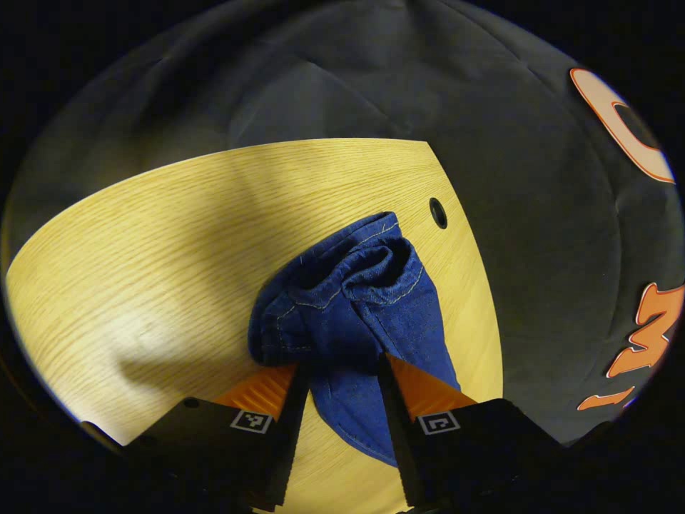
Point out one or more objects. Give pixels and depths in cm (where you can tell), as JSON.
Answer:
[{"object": "blue jeans", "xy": [345, 300], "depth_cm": 15.1}, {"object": "wooden table", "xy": [139, 250]}]

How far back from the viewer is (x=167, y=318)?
0.093 m

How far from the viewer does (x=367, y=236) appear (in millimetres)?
193

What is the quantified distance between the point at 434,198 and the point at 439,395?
1.125ft

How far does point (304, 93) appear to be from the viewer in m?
0.369

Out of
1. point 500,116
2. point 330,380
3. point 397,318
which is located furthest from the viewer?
point 500,116

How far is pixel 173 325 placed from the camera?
0.094 meters

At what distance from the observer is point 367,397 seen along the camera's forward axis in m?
0.141

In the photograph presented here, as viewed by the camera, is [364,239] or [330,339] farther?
[364,239]

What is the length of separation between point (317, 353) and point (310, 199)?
131 mm

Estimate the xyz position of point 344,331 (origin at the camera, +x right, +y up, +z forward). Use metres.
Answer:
(0.002, -0.056, 0.143)

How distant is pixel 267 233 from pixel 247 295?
5.0 centimetres

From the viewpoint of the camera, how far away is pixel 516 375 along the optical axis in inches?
19.30

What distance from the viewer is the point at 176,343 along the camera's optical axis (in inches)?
3.59

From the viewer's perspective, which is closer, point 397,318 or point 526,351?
point 397,318

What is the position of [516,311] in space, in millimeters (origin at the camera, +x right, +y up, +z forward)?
(433, -150, 433)

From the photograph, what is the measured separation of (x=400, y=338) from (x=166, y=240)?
19.3 cm

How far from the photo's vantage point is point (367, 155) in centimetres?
25.3
